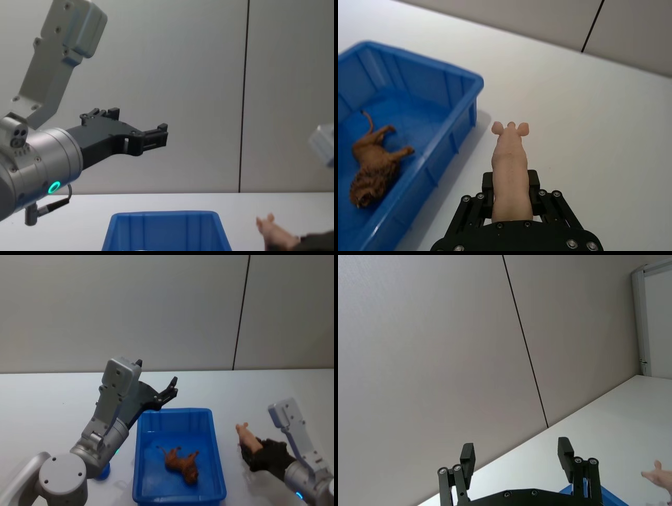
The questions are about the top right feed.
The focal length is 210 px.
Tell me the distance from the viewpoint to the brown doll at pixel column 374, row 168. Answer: I'd say 20.5 cm.
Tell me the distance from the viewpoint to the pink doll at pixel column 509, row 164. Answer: I'd say 15.4 cm.
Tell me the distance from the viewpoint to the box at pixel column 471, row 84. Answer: I'd say 25.0 cm.
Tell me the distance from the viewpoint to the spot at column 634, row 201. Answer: I'd say 24.2 cm.
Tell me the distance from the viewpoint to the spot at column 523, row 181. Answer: I'd say 14.9 cm.
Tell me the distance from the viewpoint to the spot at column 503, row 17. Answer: I'd say 45.0 cm.
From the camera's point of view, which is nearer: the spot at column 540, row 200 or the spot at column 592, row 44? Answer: Looks like the spot at column 540, row 200.
